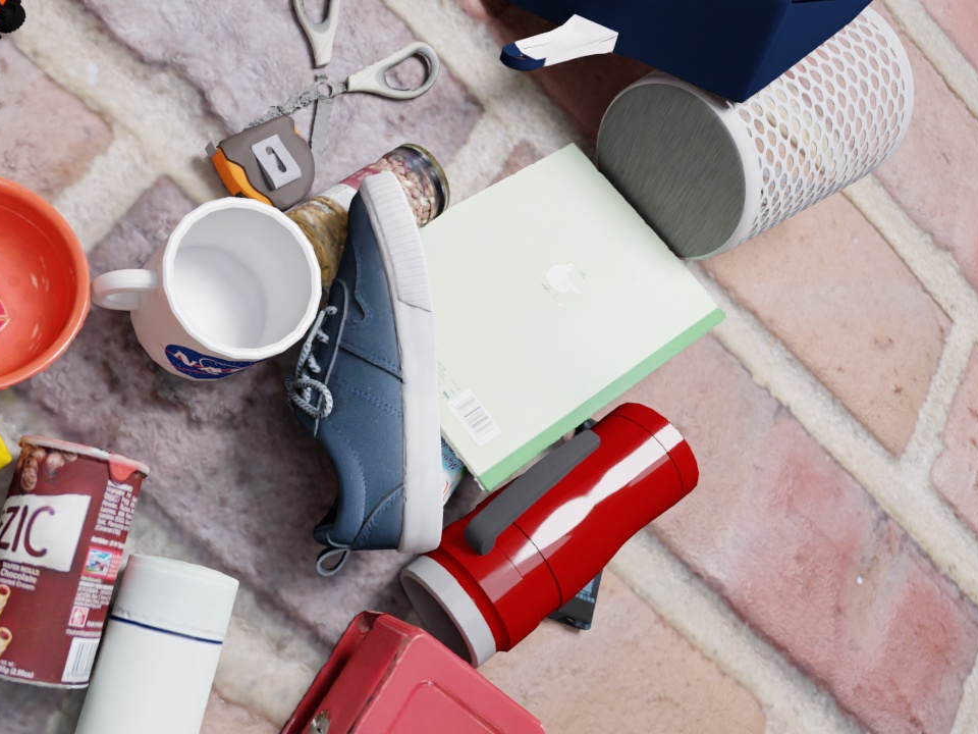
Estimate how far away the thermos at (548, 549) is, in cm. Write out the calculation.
Edge pixels: (426, 630), (672, 423)
Physical size across the view ≈ 21.0 cm
Size in pixels = √((672 − 426)² + (630 − 423)²) = 322 px
Focal length ≈ 930 px
Distance = focal length × physical size ÷ size in pixels = 930 × 21.0 ÷ 322 = 60.7 cm
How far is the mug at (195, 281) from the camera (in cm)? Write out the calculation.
Edge pixels: (142, 348), (304, 235)
Physical size across the view ≈ 11.5 cm
Size in pixels = √((304 − 142)² + (348 − 235)²) = 198 px
Distance = focal length × physical size ÷ size in pixels = 930 × 11.5 ÷ 198 = 54.0 cm
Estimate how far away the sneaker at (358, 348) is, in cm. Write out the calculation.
Edge pixels: (363, 177), (388, 550)
Physical size across the view ≈ 22.3 cm
Size in pixels = √((388 − 363)² + (550 − 177)²) = 374 px
Distance = focal length × physical size ÷ size in pixels = 930 × 22.3 ÷ 374 = 55.5 cm
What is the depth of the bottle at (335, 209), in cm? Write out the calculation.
Edge pixels: (311, 246), (443, 170)
Physical size across the view ≈ 10.1 cm
Size in pixels = √((443 − 311)² + (246 − 170)²) = 152 px
Distance = focal length × physical size ÷ size in pixels = 930 × 10.1 ÷ 152 = 61.8 cm
